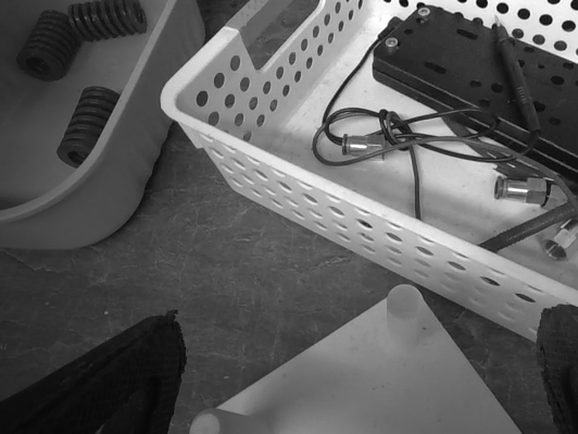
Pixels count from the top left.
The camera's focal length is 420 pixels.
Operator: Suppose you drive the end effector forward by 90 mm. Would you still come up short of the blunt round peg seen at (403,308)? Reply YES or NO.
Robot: NO
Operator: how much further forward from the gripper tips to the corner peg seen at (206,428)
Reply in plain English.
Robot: Along where the gripper points, the separation between its tips and the corner peg seen at (206,428) is 15 mm.
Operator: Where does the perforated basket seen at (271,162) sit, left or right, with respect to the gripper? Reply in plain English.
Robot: Aligning the TCP with the perforated basket seen at (271,162) requires a shift to the left.
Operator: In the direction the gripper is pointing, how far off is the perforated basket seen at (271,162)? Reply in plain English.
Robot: Depth-wise, along the approach, the perforated basket seen at (271,162) lies in front of the fingers by 94 mm.
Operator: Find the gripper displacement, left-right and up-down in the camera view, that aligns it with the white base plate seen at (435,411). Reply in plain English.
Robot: Pointing the fingers straight at the white base plate seen at (435,411) calls for a shift of 38 mm right and 100 mm down.
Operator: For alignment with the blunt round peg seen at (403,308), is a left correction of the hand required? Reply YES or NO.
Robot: NO
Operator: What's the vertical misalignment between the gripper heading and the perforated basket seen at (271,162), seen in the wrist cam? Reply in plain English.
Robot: In the tool frame, the perforated basket seen at (271,162)'s up/down displacement from the approach line is 1 mm up.
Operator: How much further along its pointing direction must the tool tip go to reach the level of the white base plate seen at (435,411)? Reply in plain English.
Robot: Measured along the approach axis, the fingertips are short of the white base plate seen at (435,411) by 52 mm.
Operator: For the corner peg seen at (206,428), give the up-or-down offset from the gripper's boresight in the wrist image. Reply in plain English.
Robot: Measured in the wrist cam image, the corner peg seen at (206,428)'s vertical distance from the end effector's aim line is 59 mm down.
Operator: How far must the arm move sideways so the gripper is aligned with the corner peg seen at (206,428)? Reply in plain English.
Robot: To be in line with the corner peg seen at (206,428), the fingertips should slide 46 mm left.
